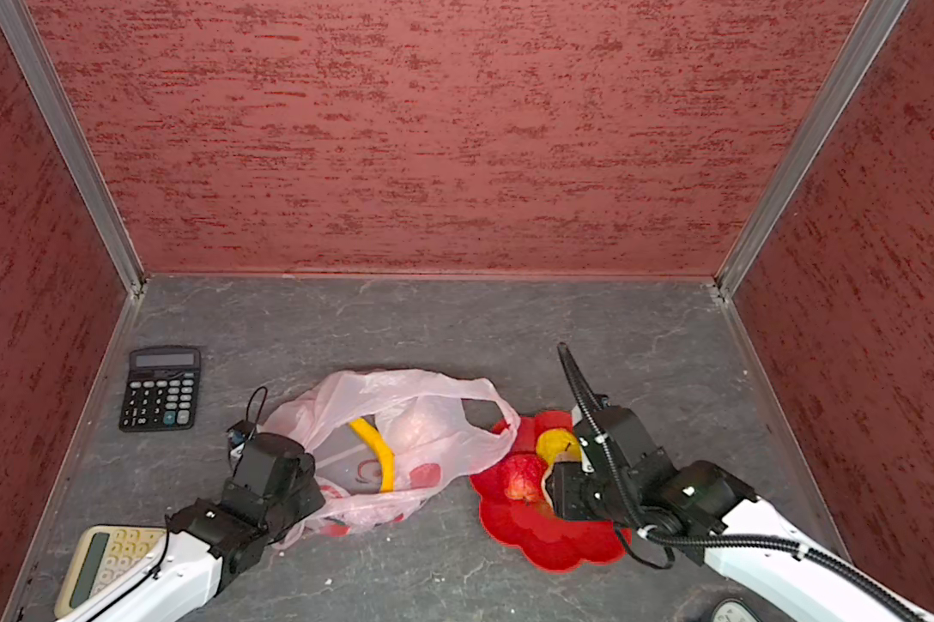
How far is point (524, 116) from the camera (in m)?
0.987
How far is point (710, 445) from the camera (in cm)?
101.4
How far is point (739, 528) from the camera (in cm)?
52.9
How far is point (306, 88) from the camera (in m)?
0.957
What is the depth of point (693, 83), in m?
0.957
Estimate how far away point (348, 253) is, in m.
1.231
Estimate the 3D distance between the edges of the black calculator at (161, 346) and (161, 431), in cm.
15.5
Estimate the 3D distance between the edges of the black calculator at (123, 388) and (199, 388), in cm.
12.6
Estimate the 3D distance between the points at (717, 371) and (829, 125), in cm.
43.1
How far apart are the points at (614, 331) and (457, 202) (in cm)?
37.9
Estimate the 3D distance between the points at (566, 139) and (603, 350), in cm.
38.0
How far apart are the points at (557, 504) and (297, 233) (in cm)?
71.1
